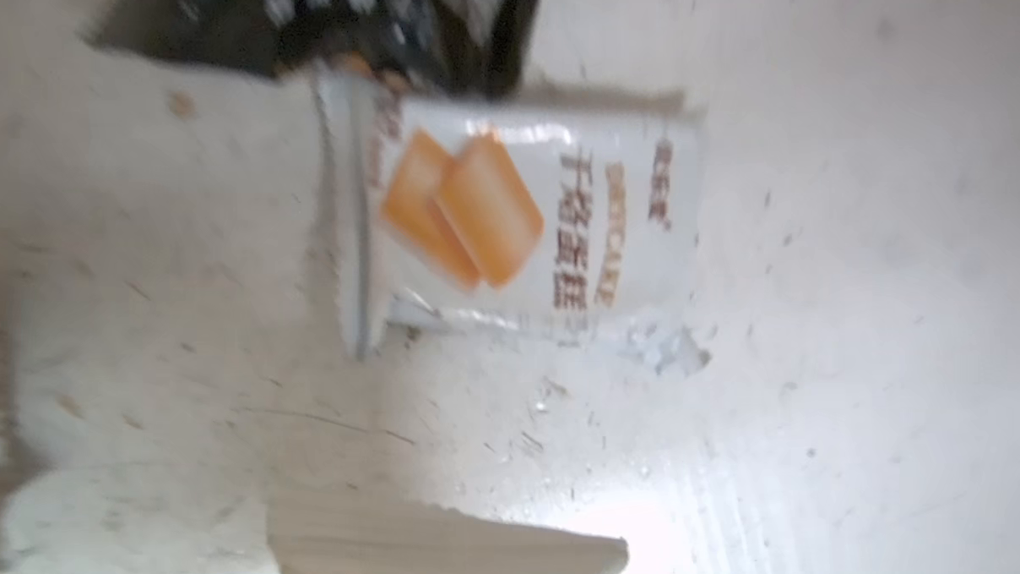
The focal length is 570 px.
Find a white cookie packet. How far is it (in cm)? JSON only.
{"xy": [516, 218], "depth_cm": 11.5}
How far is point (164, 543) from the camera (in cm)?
13.0
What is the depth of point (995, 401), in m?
0.146
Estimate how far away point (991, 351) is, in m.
0.144
